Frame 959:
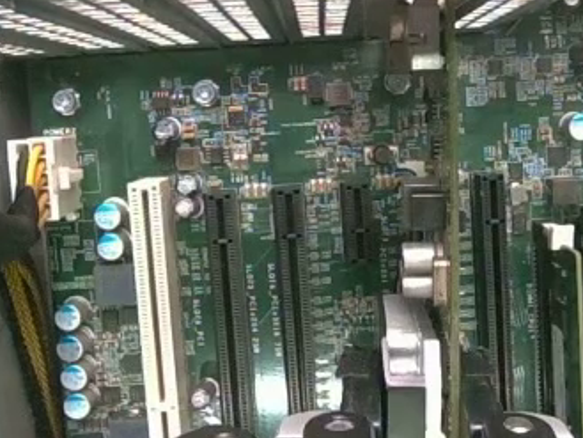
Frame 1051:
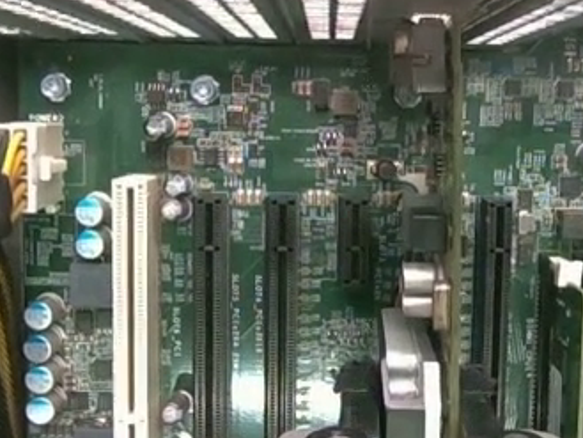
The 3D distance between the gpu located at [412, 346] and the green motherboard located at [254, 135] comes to 8.2 centimetres.
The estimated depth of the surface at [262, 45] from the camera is 20.2 centimetres.
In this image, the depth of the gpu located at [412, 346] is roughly 15.7 centimetres.
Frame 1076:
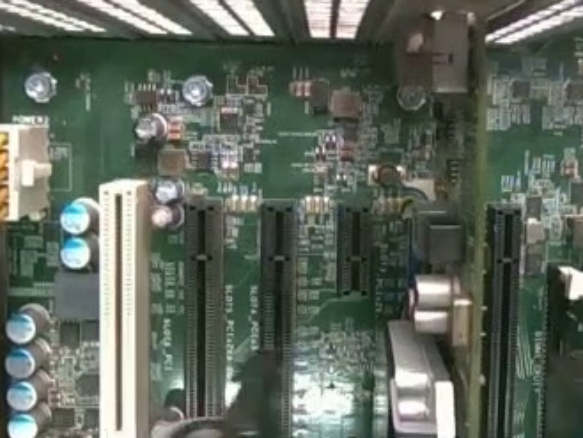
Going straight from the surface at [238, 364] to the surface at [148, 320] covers 2.8 centimetres.
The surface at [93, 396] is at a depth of 20.8 centimetres.
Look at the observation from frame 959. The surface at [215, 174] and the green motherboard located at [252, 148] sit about 1.4 centimetres from each other.
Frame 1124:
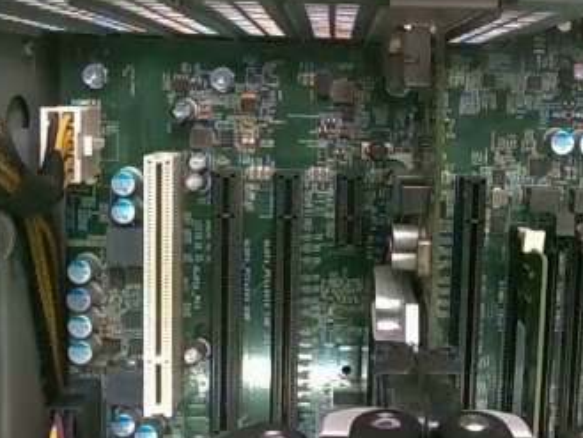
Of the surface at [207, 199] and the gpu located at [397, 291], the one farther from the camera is the surface at [207, 199].
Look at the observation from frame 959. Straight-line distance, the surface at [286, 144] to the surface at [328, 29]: 4.5 centimetres.
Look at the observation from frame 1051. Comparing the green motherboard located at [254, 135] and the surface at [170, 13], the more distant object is the green motherboard located at [254, 135].
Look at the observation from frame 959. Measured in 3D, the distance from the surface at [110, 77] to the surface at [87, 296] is 6.8 centimetres.
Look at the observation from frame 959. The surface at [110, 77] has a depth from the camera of 21.8 centimetres.
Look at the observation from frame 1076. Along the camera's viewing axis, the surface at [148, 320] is 20.2 centimetres out.
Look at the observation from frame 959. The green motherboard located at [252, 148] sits 21.9 centimetres from the camera.
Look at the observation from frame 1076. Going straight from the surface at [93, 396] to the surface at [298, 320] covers 6.1 centimetres.
